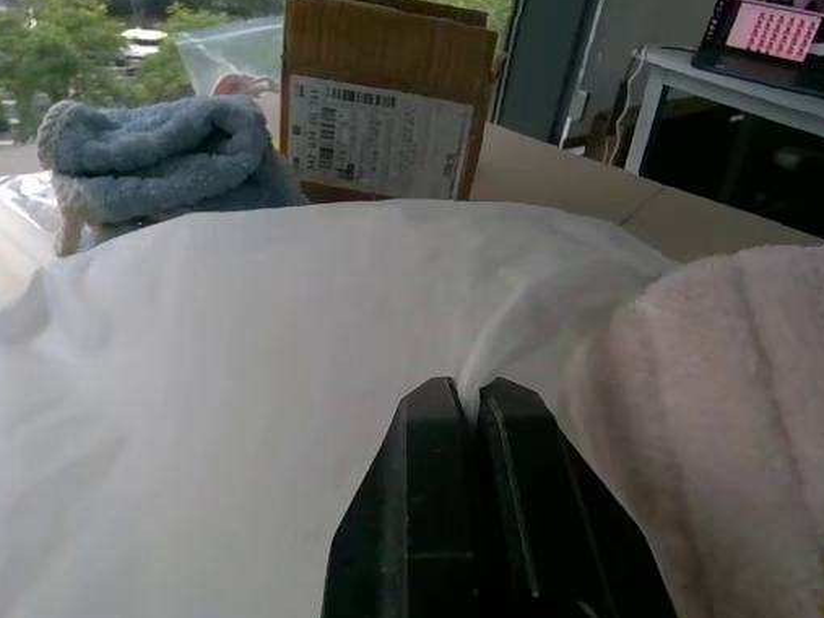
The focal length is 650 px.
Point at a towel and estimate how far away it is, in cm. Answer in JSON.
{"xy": [153, 163], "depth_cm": 33.6}
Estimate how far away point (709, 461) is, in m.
0.094
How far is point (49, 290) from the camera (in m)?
0.211
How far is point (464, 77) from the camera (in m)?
0.419
